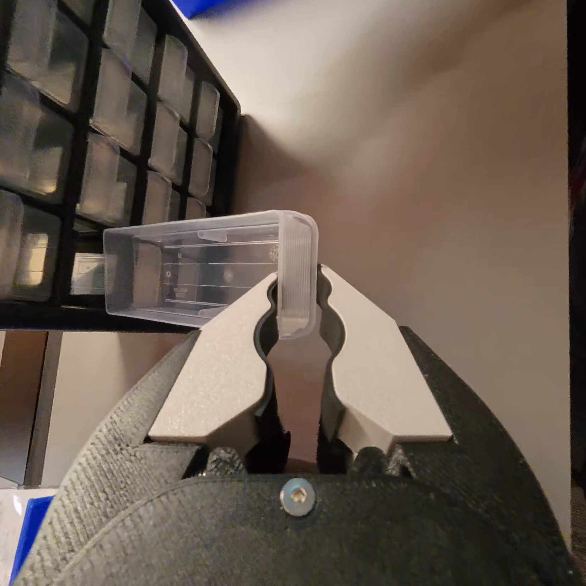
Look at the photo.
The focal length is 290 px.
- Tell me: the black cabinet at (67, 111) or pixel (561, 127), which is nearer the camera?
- Pretty sure it's the black cabinet at (67, 111).
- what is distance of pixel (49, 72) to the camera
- Close to 17.4 centimetres.
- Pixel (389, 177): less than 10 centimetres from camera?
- No
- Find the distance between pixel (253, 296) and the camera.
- The depth is 11.2 centimetres.
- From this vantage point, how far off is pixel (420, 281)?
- Close to 25.2 centimetres.
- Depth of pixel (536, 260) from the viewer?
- Approximately 22.4 centimetres.
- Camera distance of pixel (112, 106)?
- The depth is 20.8 centimetres.
